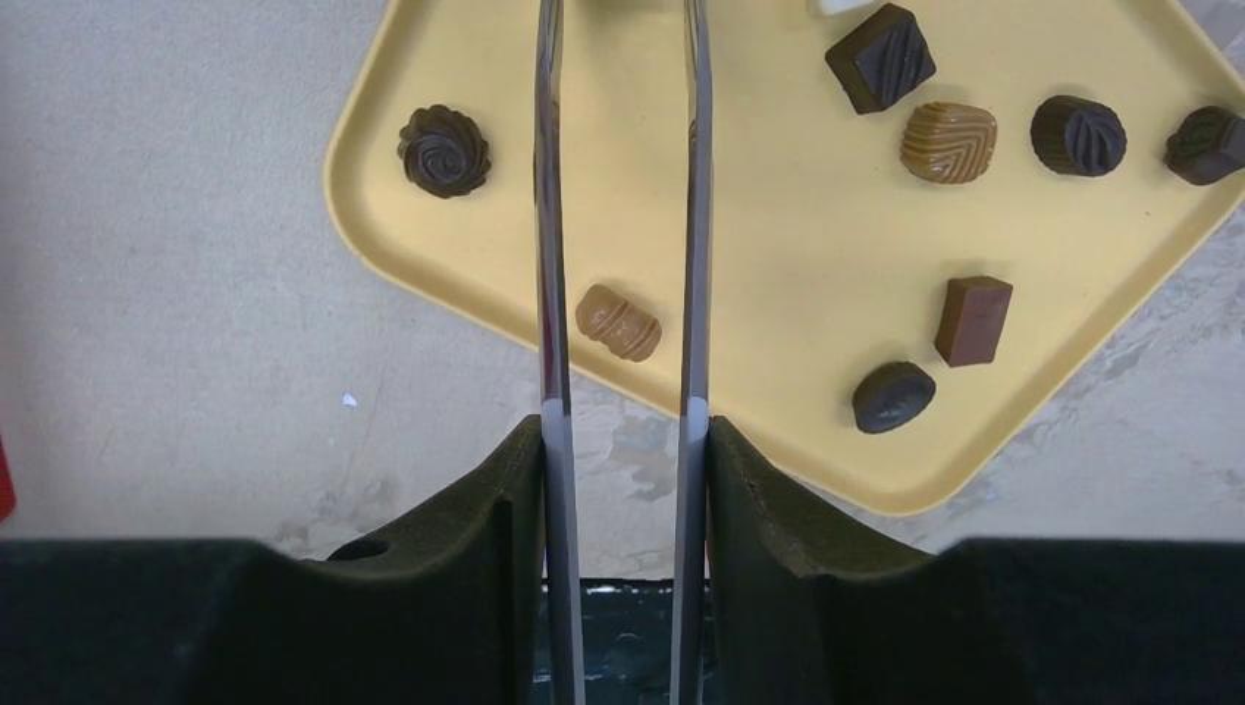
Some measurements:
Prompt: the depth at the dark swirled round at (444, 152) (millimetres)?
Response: 199 mm

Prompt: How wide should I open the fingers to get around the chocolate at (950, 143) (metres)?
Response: 0.031 m

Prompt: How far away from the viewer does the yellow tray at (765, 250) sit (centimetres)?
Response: 24.8 cm

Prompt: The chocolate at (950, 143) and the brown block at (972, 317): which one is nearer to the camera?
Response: the chocolate

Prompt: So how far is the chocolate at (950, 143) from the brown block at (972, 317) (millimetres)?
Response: 74 mm

